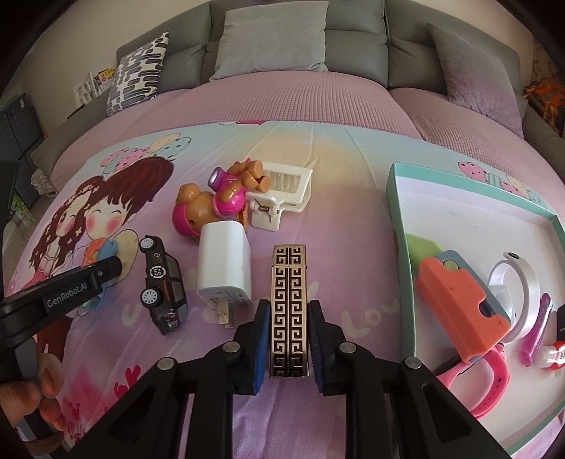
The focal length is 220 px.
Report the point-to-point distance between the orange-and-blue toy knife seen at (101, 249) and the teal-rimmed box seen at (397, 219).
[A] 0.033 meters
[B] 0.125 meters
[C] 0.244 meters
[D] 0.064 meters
C
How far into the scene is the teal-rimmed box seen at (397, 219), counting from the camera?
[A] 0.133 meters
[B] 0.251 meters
A
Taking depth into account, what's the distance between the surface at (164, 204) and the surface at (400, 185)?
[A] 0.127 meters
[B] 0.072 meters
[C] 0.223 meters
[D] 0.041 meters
C
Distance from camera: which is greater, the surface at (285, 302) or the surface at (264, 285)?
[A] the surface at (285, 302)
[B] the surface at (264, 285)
B
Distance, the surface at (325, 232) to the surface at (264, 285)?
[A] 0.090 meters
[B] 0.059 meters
B
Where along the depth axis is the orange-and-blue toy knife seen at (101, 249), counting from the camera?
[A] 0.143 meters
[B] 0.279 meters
A
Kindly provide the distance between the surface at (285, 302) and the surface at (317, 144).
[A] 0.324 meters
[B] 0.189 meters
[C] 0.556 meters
B
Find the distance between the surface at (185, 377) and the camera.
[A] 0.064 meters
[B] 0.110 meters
A
